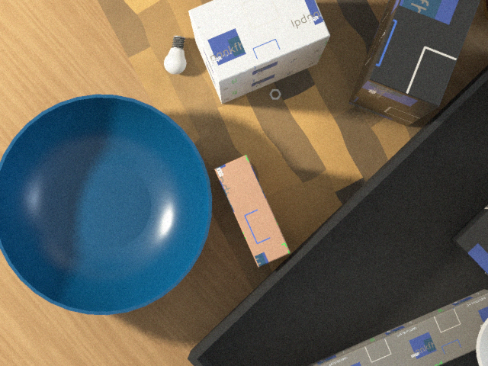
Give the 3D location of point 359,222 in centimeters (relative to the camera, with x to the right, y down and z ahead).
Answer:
(10.7, 3.6, 114.4)

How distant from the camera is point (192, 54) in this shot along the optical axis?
1152 mm

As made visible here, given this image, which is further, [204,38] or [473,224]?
[473,224]

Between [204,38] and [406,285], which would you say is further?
[406,285]

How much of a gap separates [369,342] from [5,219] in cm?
34.6

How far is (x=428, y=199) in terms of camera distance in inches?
45.07

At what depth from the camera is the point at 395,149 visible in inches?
45.24

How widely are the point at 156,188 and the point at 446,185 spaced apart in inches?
10.61

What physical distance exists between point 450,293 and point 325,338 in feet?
0.405

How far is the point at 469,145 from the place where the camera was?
3.763 feet

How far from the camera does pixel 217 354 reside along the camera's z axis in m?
1.139

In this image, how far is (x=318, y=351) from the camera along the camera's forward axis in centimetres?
113.9

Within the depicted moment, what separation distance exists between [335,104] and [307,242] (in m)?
0.144

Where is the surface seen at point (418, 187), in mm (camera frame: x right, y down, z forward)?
(163, 5, 1145)

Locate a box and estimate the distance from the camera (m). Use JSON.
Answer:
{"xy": [252, 210], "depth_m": 1.072}

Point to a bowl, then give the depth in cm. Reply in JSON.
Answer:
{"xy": [103, 204], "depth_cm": 114.3}

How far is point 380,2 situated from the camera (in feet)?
3.788

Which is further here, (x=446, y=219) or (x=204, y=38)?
(x=446, y=219)

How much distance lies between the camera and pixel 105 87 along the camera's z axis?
1.151 m
